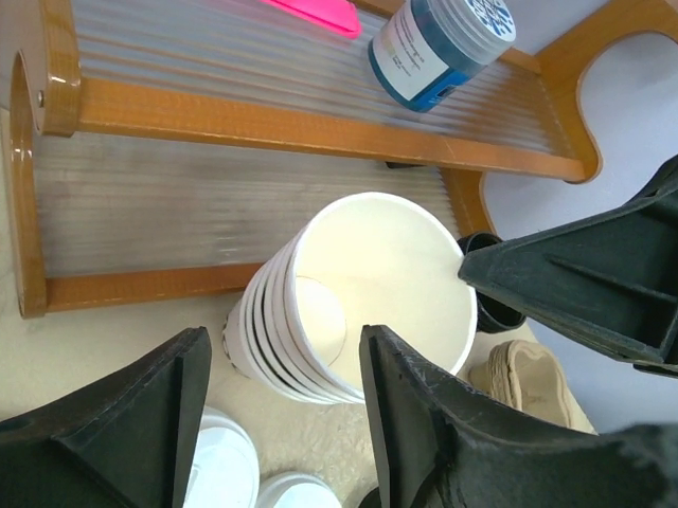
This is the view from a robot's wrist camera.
Can you tell how far the surface at (368, 292) is from the camera? I need it in cm. No need to be exact. Leave out the unit. 25
Can you tell how far the surface at (609, 486) is from the camera? I need it in cm. No need to be exact. Leave out the unit. 4
Can you tell how far the surface at (415, 397) is from the camera? I need it in cm. No need to be exact. Leave out the unit. 9
Can you tell how far the surface at (421, 29) is from the camera? I need it in cm. No need to be exact. Leave out the unit. 28
Can you tell how far the surface at (226, 259) is from the camera? I need it in cm. No need to be exact. Leave out the unit. 36
Can you tell how far the surface at (391, 382) is from the camera? I need it in cm. No need to be exact. Leave out the unit. 11
